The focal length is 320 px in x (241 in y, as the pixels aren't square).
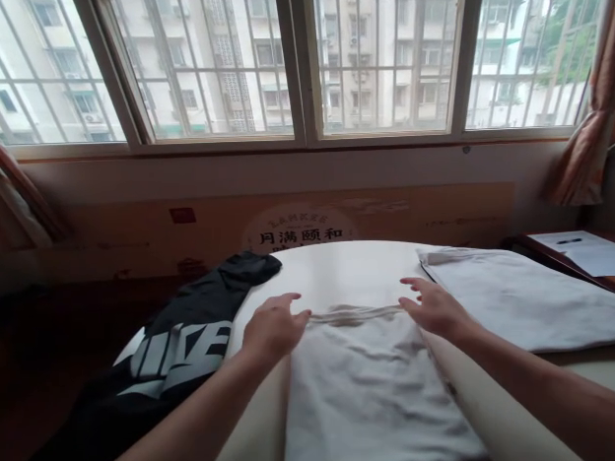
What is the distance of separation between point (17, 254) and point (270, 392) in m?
1.464

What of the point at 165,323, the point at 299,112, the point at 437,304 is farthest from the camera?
the point at 299,112

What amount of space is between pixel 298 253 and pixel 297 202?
0.342m

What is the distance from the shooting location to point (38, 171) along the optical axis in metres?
1.410

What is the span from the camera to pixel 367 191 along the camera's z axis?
1592 millimetres

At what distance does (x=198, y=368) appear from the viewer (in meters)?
0.454

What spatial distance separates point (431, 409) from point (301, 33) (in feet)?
5.137

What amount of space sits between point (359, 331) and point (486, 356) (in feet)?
0.682

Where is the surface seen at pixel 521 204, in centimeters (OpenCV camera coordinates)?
(117.2, -18.7, 159.0)

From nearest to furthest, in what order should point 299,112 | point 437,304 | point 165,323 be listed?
point 437,304 < point 165,323 < point 299,112

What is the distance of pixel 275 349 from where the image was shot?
39.8cm

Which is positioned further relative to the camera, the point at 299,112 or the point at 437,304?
the point at 299,112

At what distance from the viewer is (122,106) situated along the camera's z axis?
1.337 metres

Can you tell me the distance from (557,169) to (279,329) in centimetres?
185.6

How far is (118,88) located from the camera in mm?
1313

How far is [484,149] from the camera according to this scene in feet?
4.948

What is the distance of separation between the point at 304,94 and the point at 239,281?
1129 mm

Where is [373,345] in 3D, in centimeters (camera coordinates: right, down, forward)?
(10.0, 22.8, 46.9)

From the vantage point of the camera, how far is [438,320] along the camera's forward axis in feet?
1.324

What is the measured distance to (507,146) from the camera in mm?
1476

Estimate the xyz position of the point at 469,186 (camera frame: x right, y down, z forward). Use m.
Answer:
(0.860, -0.307, 1.571)

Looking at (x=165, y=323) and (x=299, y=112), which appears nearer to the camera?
(x=165, y=323)
